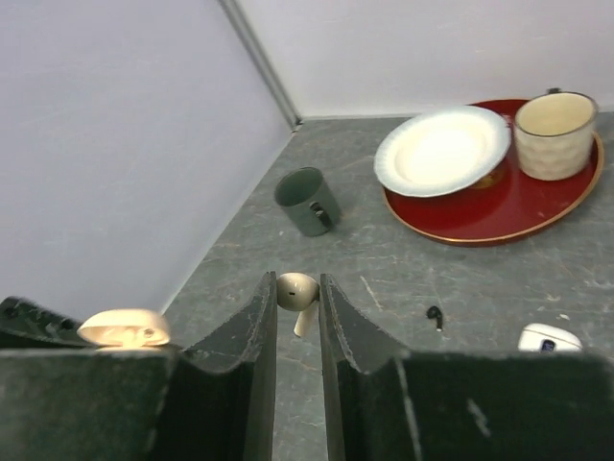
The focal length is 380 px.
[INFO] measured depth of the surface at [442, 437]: 3.0 centimetres.
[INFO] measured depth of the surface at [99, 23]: 61.6 centimetres.
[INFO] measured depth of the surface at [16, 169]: 56.3 centimetres.
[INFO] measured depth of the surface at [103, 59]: 63.0 centimetres.
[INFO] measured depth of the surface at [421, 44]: 66.0 centimetres.
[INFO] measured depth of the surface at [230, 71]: 82.6 centimetres.
